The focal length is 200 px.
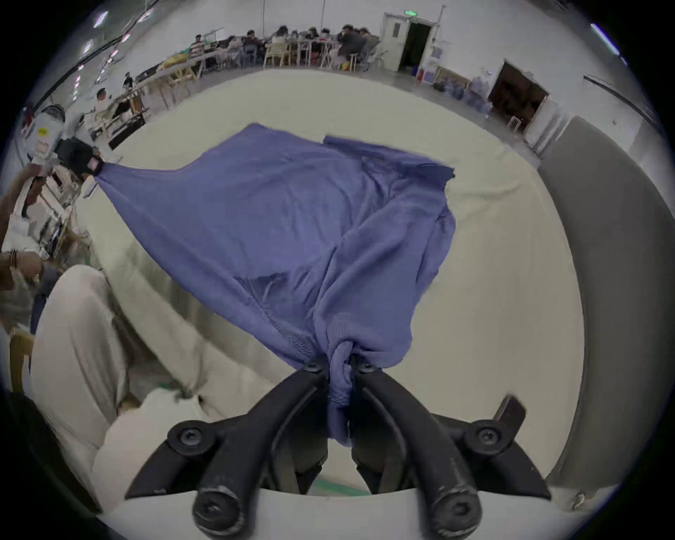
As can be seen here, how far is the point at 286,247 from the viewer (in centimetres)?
25.2

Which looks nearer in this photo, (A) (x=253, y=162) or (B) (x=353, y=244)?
(B) (x=353, y=244)

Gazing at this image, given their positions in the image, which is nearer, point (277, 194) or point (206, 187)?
point (277, 194)

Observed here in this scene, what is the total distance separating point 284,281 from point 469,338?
0.847ft

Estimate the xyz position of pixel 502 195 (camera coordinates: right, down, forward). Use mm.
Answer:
(462, -208, 407)

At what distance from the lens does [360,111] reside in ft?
1.689

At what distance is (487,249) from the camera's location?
304 millimetres

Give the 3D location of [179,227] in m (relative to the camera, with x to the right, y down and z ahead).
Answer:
(-0.245, -0.065, 0.241)

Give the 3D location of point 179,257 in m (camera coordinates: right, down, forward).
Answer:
(-0.229, -0.018, 0.229)

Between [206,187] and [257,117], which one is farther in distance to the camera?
[257,117]

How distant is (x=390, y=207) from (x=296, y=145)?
11.26 inches

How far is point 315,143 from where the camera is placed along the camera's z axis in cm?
36.7

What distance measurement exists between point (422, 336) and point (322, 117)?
22.97 inches

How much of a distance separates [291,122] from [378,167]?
304 millimetres

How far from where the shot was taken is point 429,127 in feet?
1.750

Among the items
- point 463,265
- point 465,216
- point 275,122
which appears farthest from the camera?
point 275,122

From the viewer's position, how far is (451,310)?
0.806 ft

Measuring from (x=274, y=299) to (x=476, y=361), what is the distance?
283 mm

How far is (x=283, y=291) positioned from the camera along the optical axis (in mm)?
217

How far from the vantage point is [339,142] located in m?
0.364

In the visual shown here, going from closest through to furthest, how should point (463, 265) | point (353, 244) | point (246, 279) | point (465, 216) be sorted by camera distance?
point (353, 244)
point (246, 279)
point (463, 265)
point (465, 216)

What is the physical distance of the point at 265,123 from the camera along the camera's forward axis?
425 millimetres

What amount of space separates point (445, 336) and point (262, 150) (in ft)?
1.509
